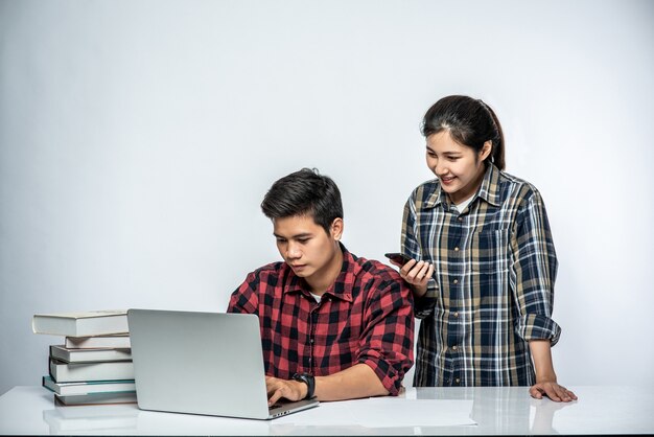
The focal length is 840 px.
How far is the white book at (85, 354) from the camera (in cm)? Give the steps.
Edges: (49, 353), (131, 356)
True size: about 18.3 cm
Size in the image = sqrt((131 - 49)^2 + (356 - 353)^2) = 82 px
Depth = focal length * true size / size in the image = 840 * 18.3 / 82 = 187.5 cm
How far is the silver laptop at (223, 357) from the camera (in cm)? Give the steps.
Edges: (135, 393), (318, 403)
True size: about 37.3 cm
Size in the image = sqrt((318 - 135)^2 + (403 - 393)^2) = 183 px
Depth = focal length * true size / size in the image = 840 * 37.3 / 183 = 171.2 cm
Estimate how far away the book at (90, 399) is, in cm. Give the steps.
Edges: (54, 400), (136, 397)
True size: about 18.3 cm
Size in the image = sqrt((136 - 54)^2 + (400 - 397)^2) = 82 px
Depth = focal length * true size / size in the image = 840 * 18.3 / 82 = 187.5 cm
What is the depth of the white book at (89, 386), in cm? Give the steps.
Edges: (42, 384), (135, 390)
True size: about 20.8 cm
Size in the image = sqrt((135 - 42)^2 + (390 - 384)^2) = 93 px
Depth = focal length * true size / size in the image = 840 * 20.8 / 93 = 187.9 cm
